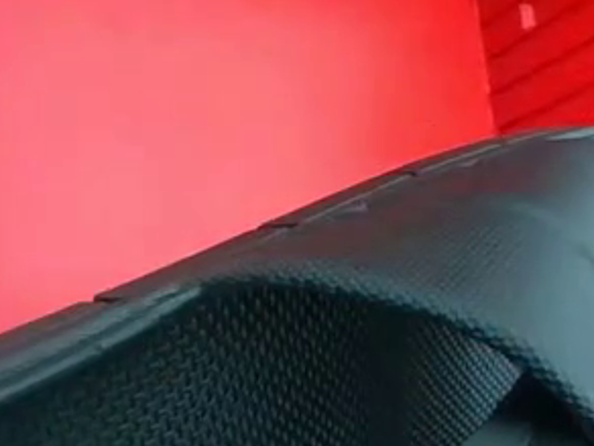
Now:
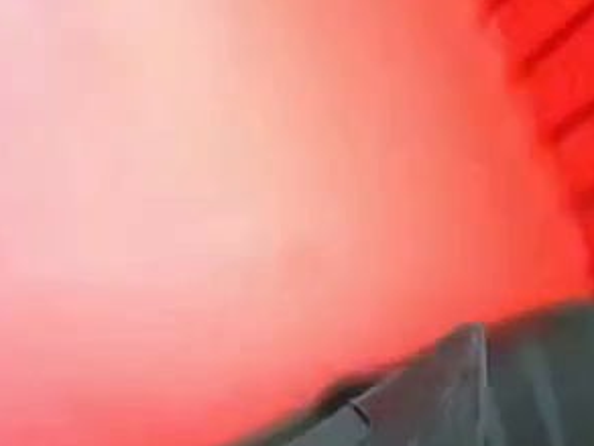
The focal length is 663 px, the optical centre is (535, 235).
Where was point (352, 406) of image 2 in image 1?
on the gripper
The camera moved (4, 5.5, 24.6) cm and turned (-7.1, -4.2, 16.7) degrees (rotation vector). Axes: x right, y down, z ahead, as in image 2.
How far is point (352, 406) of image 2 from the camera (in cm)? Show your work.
Match in image 1: it moves with the camera, so can't triangulate
Estimated depth ~ 7.4 cm
